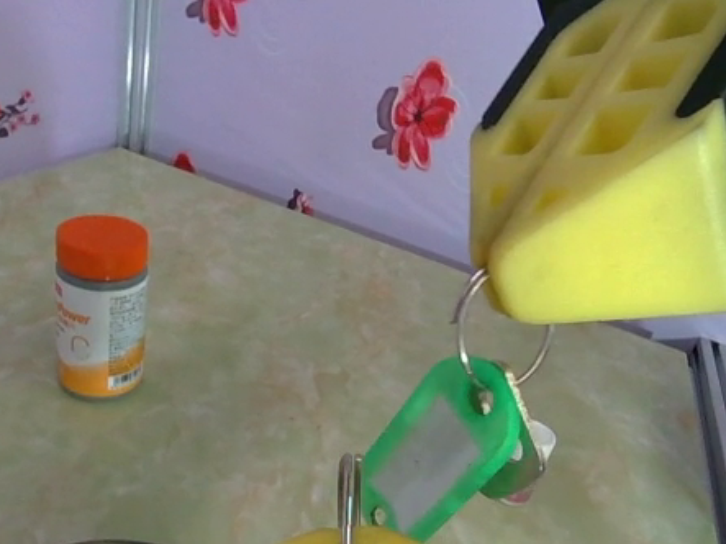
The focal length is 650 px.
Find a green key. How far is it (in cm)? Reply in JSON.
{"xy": [467, 448], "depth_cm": 11.4}
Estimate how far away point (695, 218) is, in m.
0.095
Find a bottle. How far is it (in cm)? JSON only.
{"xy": [100, 248], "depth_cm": 36.3}
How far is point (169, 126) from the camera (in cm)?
84.2
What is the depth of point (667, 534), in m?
0.418
